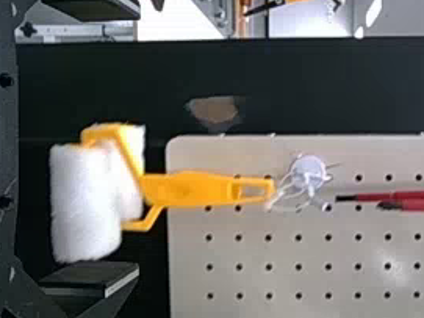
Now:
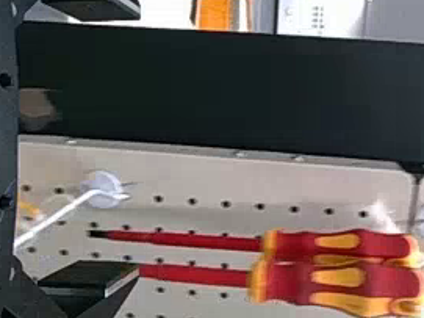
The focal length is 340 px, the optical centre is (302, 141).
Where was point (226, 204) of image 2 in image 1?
[418, 177]
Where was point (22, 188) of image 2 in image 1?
[234, 177]
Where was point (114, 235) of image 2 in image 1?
[361, 197]
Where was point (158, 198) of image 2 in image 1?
[358, 176]
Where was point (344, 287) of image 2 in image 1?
out of view
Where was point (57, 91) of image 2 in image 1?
[241, 98]
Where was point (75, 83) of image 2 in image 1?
[263, 88]
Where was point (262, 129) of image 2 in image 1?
out of view
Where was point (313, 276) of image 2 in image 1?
out of view
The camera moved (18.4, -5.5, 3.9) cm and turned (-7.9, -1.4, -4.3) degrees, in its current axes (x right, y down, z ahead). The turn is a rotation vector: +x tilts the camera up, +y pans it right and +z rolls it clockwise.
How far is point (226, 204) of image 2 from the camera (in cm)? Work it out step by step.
In image 1: (418, 177)
Lens distortion: small
Without the rotation = (418, 177) rotated by (7.9, 1.4, 4.3) degrees = (425, 139)
Parallax in x = 425 - 226 = 199 px
Pixels from centre = 425 - 302 = 123 px
Depth = (focal length * move right - pixels from centre * move ahead) / parallax = (340 * 18.4 - 123 * 3.9) / 199 = (6256 - 479.7) / 199 = 5776.3 / 199 = 29.0 cm
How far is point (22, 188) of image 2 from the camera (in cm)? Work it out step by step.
In image 1: (234, 177)
Lens distortion: small
Without the rotation = (234, 177) rotated by (7.9, 1.4, 4.3) degrees = (242, 125)
Parallax in x = 242 - 22 = 220 px
Pixels from centre = 242 - 302 = -60 px
Depth = (focal length * move right - pixels from centre * move ahead) / parallax = (340 * 18.4 - (-60) * 3.9) / 220 = (6256 - (-234)) / 220 = 6490 / 220 = 29.5 cm
